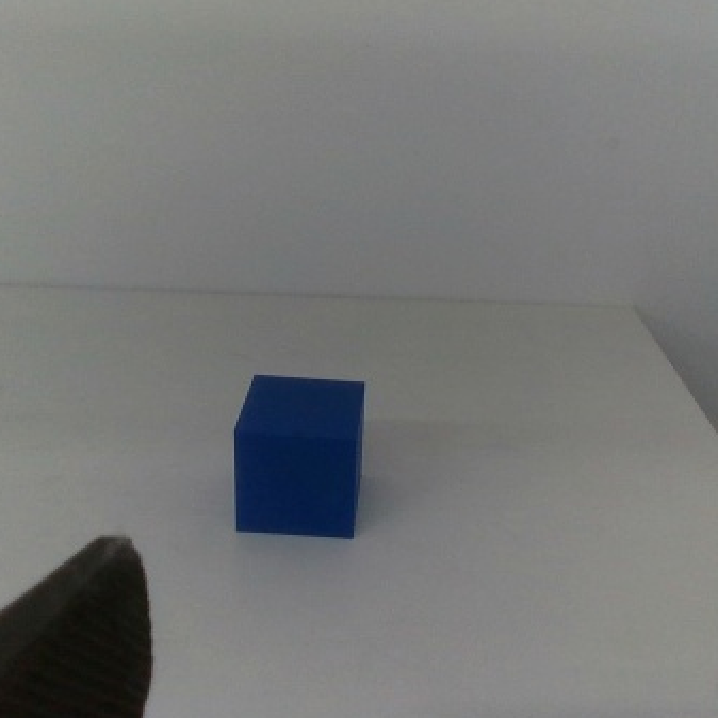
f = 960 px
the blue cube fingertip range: 28.1cm.
